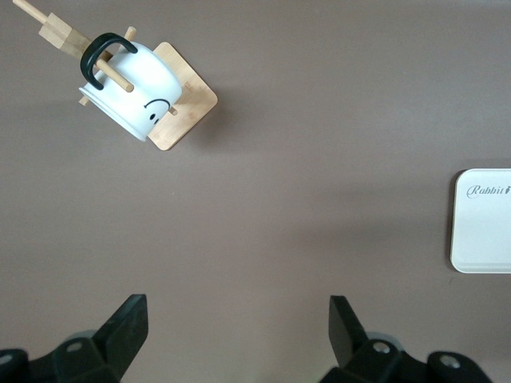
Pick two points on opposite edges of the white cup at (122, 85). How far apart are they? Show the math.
Actual size ≈ 8.9 cm
Opposite edges: (103, 110), (151, 50)
Apparent size = √((151 - 103)² + (110 - 50)²) = 77 px
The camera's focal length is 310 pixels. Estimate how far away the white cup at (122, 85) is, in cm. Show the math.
Distance from the camera = focal length · actual size / apparent size = 310 · 8.9 / 77 = 35.8 cm
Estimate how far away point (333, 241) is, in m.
0.662
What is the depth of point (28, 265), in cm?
69.2
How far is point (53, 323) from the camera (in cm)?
70.7
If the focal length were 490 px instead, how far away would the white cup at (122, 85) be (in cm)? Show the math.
Distance from the camera = focal length · actual size / apparent size = 490 · 8.9 / 77 = 56.6 cm
